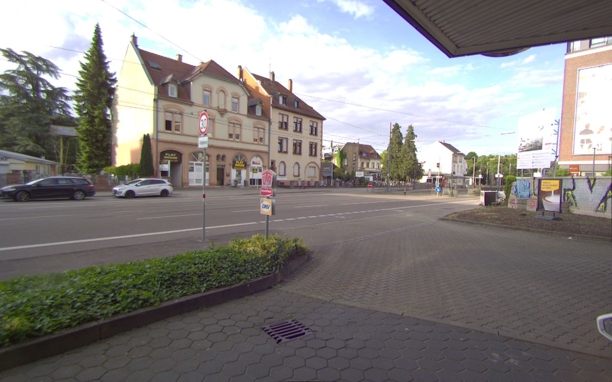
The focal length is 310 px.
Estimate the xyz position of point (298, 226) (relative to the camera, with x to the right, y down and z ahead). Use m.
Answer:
(-0.37, 1.16, 11.34)

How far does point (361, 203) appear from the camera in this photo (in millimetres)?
21186

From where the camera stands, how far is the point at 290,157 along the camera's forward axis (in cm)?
4826

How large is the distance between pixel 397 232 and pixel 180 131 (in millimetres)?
30766

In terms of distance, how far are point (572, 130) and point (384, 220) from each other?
103 ft

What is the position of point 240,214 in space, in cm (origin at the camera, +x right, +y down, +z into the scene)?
(-305, 91, 1422)

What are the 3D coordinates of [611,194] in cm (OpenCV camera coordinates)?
(1321, 5, 1368)

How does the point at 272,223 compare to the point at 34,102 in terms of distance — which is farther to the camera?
the point at 34,102

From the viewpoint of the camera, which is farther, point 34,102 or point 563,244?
point 34,102

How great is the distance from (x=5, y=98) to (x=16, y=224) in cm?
7407

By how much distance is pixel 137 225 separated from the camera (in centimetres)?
1064

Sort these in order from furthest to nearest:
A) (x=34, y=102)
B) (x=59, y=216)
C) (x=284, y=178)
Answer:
(x=34, y=102) > (x=284, y=178) > (x=59, y=216)

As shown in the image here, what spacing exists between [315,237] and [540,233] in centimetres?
668

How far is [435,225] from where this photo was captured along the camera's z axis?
1189 centimetres

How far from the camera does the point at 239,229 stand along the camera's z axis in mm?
10145

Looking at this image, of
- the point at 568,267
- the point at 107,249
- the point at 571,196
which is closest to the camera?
the point at 568,267

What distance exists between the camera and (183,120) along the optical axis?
115ft

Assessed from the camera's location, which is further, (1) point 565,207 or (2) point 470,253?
(1) point 565,207

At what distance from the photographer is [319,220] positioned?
13.3 m

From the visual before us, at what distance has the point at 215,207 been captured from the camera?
16.3 meters

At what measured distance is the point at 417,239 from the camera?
8.92m

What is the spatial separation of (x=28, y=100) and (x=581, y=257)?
82511 millimetres

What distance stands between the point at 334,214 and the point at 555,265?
10.1 m
